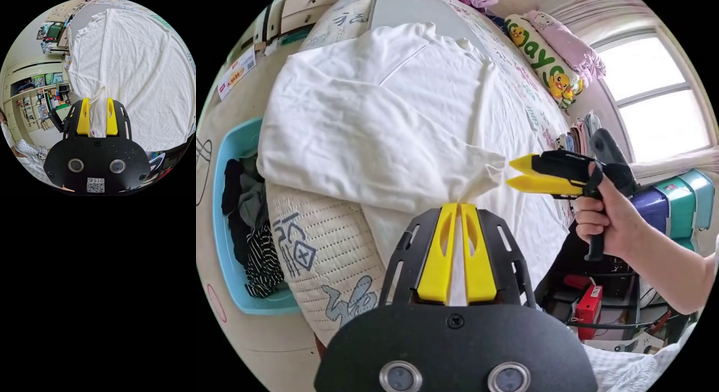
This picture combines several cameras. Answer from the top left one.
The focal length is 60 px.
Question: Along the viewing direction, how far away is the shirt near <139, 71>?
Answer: Roughly 0.124 m.

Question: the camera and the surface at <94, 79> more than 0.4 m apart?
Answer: No.

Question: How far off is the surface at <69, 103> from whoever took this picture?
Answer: Roughly 2.060 m.

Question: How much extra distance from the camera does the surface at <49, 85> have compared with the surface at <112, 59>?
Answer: Roughly 1.166 m.

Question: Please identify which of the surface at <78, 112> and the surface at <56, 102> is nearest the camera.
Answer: The surface at <78, 112>.

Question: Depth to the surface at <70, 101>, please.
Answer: Roughly 2.012 m.

